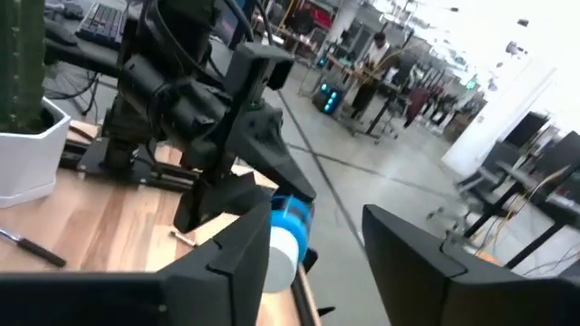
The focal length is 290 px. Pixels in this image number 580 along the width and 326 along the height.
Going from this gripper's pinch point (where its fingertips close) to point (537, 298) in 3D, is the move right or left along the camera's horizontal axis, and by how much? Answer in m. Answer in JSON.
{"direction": "right", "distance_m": 0.023}

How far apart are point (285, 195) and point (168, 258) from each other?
388 millimetres

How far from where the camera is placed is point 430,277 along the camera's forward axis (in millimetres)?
63

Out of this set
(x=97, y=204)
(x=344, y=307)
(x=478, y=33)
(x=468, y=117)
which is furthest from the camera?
(x=468, y=117)

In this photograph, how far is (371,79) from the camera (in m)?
4.92

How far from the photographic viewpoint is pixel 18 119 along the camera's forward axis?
0.41m

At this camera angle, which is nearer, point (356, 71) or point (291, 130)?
point (291, 130)

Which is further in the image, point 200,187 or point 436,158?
point 436,158

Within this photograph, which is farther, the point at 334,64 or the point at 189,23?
the point at 334,64

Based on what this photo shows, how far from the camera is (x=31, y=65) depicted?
392 millimetres

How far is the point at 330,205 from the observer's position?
9.211 ft

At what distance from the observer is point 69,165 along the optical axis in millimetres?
563

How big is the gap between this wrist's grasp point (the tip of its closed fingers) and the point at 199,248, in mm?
50

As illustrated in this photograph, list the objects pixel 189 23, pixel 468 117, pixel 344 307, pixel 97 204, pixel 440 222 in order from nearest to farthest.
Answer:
1. pixel 189 23
2. pixel 97 204
3. pixel 344 307
4. pixel 440 222
5. pixel 468 117

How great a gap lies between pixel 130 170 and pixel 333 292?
1636mm

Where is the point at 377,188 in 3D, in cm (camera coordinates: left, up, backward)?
(-107.7, -29.7, -361.9)

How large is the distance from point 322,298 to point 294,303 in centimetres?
137.5

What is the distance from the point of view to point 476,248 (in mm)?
3061

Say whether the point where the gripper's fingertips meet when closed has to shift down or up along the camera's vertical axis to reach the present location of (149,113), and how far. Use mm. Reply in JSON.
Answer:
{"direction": "up", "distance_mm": 63}

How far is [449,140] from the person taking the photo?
5.56 metres

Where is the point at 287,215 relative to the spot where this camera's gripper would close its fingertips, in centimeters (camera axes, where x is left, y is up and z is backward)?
(1.2, -1.1, -6.6)

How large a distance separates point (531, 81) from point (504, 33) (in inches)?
33.83

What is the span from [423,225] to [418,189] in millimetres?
1067

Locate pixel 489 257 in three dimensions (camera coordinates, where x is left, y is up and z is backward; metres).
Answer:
(-1.996, -0.928, -2.910)

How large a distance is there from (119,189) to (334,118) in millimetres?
5024

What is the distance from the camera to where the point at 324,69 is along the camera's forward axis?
550.8cm

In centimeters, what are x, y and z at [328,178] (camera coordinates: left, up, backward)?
(-42.4, -15.5, -324.2)
